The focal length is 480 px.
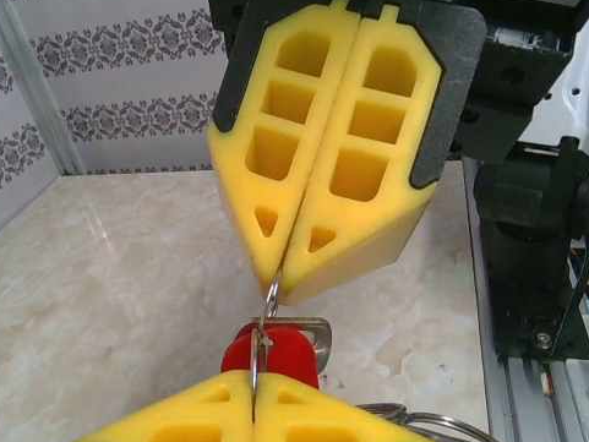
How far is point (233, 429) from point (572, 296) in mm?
419

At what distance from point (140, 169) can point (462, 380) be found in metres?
0.719

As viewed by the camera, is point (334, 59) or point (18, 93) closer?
point (334, 59)

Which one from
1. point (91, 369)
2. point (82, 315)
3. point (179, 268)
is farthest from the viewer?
point (179, 268)

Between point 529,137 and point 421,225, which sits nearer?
point 529,137

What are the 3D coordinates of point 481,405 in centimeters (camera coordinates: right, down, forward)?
(14.4, 14.3, 38.4)

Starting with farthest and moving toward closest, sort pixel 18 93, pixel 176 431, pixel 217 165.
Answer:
pixel 18 93 → pixel 217 165 → pixel 176 431

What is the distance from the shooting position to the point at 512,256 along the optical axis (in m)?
0.436

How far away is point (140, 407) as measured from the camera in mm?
426

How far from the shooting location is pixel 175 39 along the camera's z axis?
0.756m

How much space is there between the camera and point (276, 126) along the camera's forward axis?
106mm

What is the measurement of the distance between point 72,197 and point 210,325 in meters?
0.444

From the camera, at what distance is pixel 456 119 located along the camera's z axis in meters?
0.105

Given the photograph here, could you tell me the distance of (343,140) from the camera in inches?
4.11

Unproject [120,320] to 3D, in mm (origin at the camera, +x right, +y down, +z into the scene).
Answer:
(-195, 111, 524)

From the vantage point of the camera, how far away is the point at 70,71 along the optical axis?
2.734 ft

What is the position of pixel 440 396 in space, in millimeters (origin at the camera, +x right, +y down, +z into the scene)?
(116, 140, 396)

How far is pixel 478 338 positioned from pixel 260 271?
38.7 centimetres

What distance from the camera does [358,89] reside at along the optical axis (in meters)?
0.106

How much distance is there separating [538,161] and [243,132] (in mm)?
343

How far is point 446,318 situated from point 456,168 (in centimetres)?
28.2

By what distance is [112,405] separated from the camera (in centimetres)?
43.1

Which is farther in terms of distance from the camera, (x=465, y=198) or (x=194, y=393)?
(x=465, y=198)
